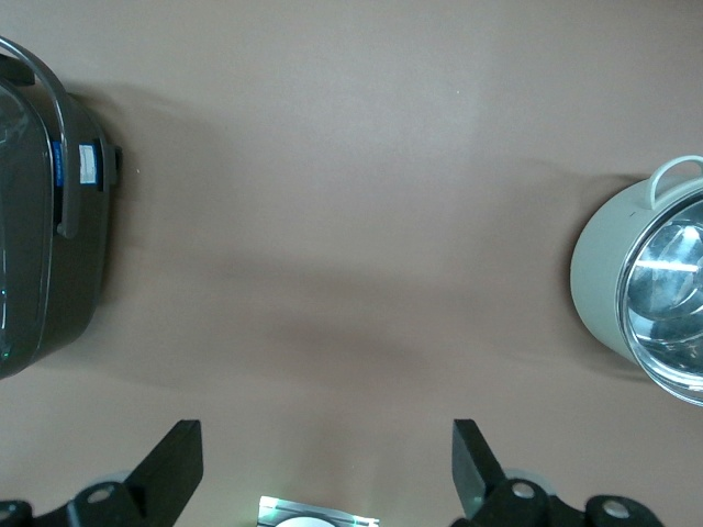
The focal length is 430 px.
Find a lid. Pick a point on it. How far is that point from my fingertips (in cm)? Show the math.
Where the fingertips would meet: at (328, 429), depth ≈ 16.4 cm
Lid: at (25, 154), depth ≈ 42.9 cm
Forward = object depth - fingertip depth = 42.9 - 16.4 = 26.5 cm
Right of the fingertips ≈ -32.4 cm
Down from the fingertips ≈ -17.8 cm
Distance = sqrt(forward^2 + right^2 + down^2) = sqrt(26.5^2 + (-32.4)^2 + (-17.8)^2) = 45.5 cm
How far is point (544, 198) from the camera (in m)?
0.570
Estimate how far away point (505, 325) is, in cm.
60.8
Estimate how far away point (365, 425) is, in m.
0.648
